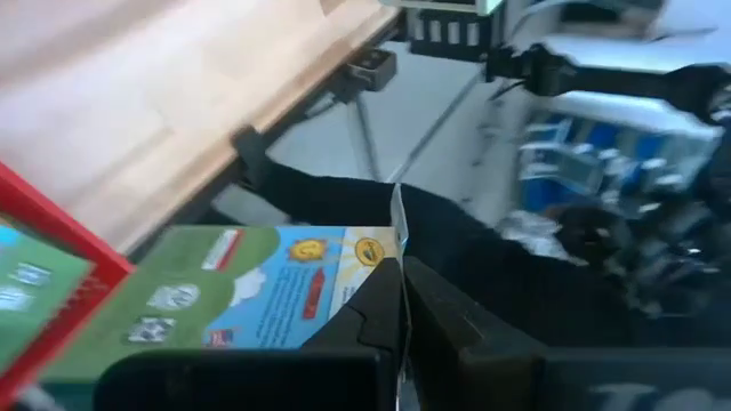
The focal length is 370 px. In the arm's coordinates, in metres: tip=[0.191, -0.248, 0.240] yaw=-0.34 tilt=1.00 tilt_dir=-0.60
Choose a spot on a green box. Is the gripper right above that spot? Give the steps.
Green box: pixel (268, 290)
Going straight down, the gripper lands at: (53, 122)
Offset right in the image ~ -0.020 m (as if seen from straight overhead; perspective puts the point's pixel right of the landing spot)
Offset up in the image ~ -0.011 m
Image right, in the arm's axes = (cos(yaw), sin(yaw)) = (cos(-0.34), sin(-0.34)) = (0.943, -0.333)
Image up, in the arm's axes = (-sin(yaw), cos(yaw)) = (0.333, 0.943)
Move = offset right * image right + offset up * image up = -0.020 * (0.943, -0.333) + (-0.011) * (0.333, 0.943) = (-0.023, -0.004) m
Goal = tip + move = (0.191, -0.248) + (-0.023, -0.004) = (0.168, -0.252) m
Length of the move = sqrt((-0.023)**2 + (-0.004)**2) = 0.023 m
Lined up (within 0.02 m)? 0.023 >= 0.02, so no
